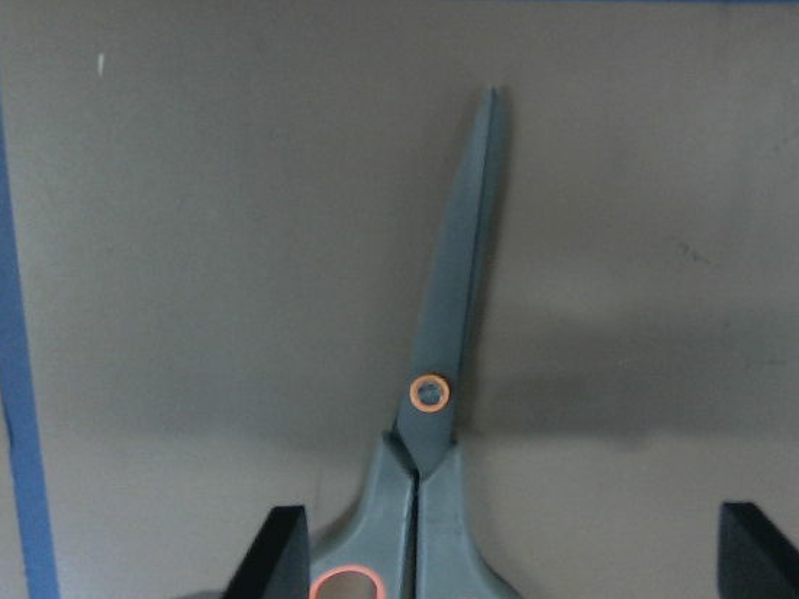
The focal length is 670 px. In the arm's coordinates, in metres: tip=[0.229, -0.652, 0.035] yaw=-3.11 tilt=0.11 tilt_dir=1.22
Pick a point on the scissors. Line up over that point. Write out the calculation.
Scissors: pixel (405, 534)
Spot straight below the gripper: (504, 453)
Gap right in the image: about -0.028 m
Gap up in the image: about -0.020 m
Image right, in the arm's axes = (cos(yaw), sin(yaw)) = (cos(-3.11), sin(-3.11)) = (-1.000, -0.032)
Image up, in the arm's axes = (-sin(yaw), cos(yaw)) = (0.032, -1.000)
Move = gap right * image right + gap up * image up = -0.028 * (-1.000, -0.032) + (-0.020) * (0.032, -1.000) = (0.027, 0.021) m
Target = tip + move = (0.229, -0.652) + (0.027, 0.021) = (0.256, -0.631) m
Length of the move = sqrt(0.027^2 + 0.021^2) = 0.034 m
Lined up before moving (within 0.02 m)? 0.034 >= 0.02, so no
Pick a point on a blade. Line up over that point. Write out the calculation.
Blade: pixel (425, 432)
Spot straight below the gripper: (504, 453)
Gap right in the image: about -0.022 m
Gap up in the image: about 0.010 m
Image right, in the arm's axes = (cos(yaw), sin(yaw)) = (cos(-3.11), sin(-3.11)) = (-1.000, -0.032)
Image up, in the arm's axes = (-sin(yaw), cos(yaw)) = (0.032, -1.000)
Move = gap right * image right + gap up * image up = -0.022 * (-1.000, -0.032) + 0.010 * (0.032, -1.000) = (0.022, -0.009) m
Target = tip + move = (0.229, -0.652) + (0.022, -0.009) = (0.251, -0.661) m
Length of the move = sqrt(0.022^2 + (-0.009)^2) = 0.024 m
Lined up before moving (within 0.02 m)? 0.024 >= 0.02, so no
